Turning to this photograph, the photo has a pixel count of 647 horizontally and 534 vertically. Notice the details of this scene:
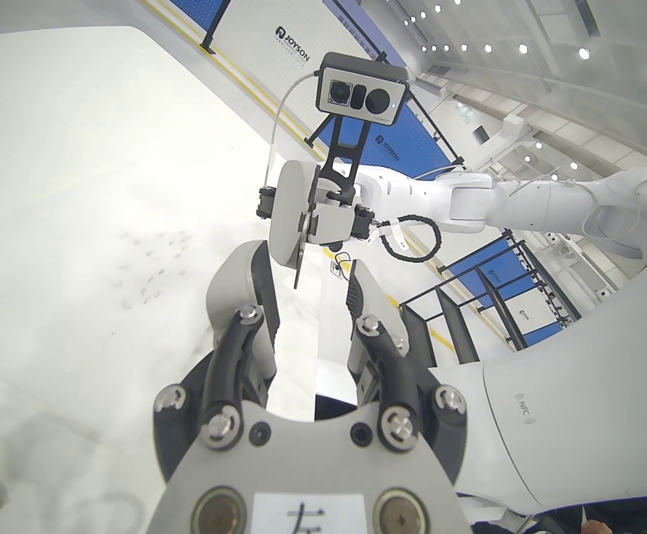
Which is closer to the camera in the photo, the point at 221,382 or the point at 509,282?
the point at 221,382

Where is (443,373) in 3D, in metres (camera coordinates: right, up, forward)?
(0.237, -0.196, 0.436)

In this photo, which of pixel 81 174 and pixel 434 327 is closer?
pixel 81 174

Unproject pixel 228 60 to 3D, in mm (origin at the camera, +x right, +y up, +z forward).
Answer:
(-851, 2033, 2272)

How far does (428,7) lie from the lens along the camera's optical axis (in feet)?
14.460

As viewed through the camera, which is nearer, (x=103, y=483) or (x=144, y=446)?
(x=103, y=483)

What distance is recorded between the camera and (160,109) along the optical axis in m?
0.401

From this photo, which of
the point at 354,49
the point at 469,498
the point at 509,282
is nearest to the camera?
the point at 469,498

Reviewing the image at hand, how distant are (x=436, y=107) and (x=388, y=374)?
6152 mm

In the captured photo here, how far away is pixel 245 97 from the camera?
238.5 centimetres

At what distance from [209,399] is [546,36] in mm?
5525

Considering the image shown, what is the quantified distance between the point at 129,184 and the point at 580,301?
527.9 centimetres

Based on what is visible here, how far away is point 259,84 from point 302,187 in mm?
2937

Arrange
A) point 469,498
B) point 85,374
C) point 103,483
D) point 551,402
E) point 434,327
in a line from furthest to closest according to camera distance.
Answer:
point 434,327 > point 469,498 > point 551,402 > point 85,374 > point 103,483

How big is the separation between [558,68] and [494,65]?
1473 millimetres

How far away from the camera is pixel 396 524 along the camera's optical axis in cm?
4.6

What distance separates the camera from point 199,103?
1.648 ft

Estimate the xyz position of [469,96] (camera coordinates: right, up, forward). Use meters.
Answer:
(3.175, 3.502, 4.714)

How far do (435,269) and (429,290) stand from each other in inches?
62.58

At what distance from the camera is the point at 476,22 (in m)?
3.810

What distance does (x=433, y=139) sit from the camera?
248.8 cm

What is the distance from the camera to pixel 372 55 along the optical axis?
2.059 meters

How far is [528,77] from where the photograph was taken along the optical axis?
3856 millimetres
